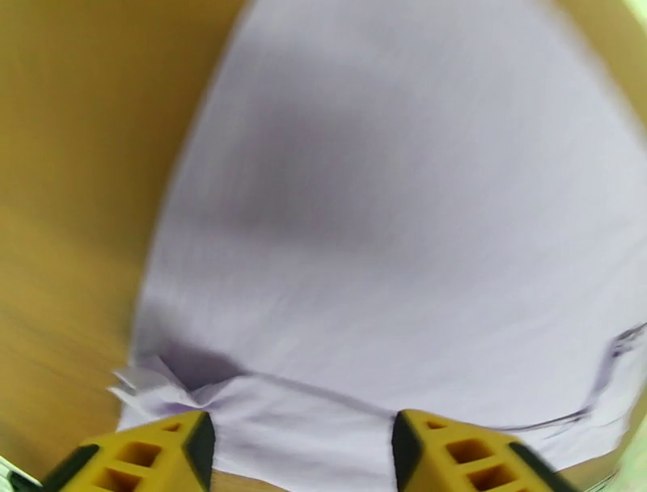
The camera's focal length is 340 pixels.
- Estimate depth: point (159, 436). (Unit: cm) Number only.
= 6.7
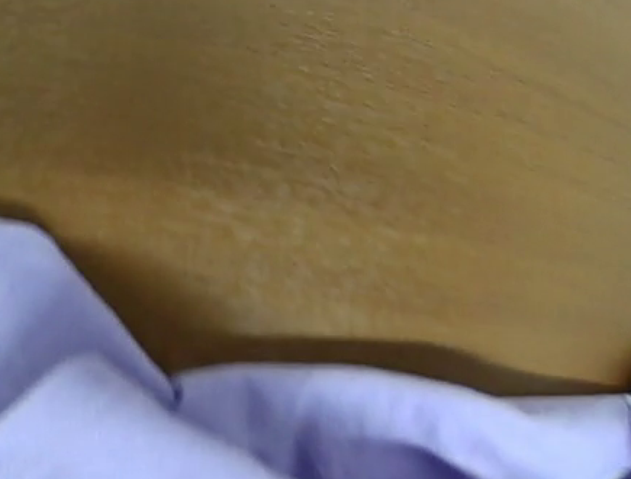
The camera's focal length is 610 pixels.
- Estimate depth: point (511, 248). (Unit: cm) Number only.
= 24.0
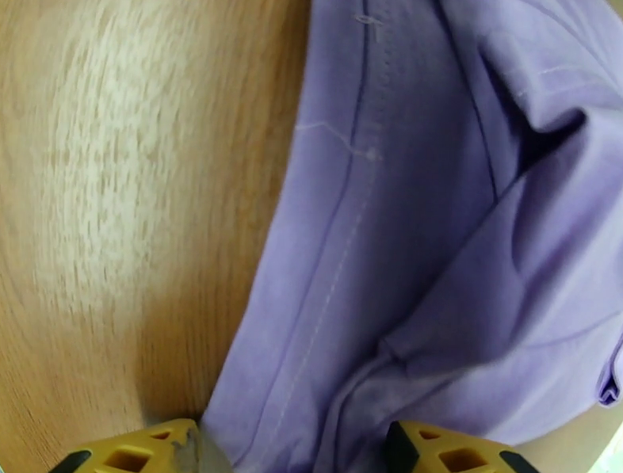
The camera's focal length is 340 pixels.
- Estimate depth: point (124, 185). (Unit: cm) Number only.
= 6.5
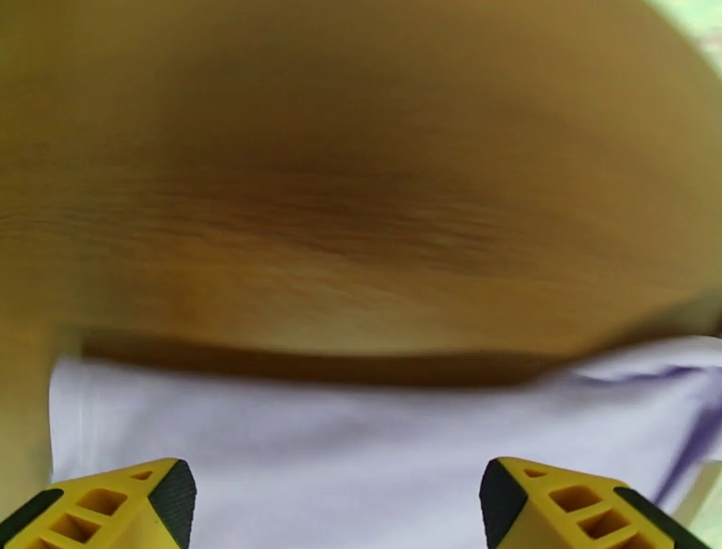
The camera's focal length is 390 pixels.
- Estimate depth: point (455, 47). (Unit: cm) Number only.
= 11.6
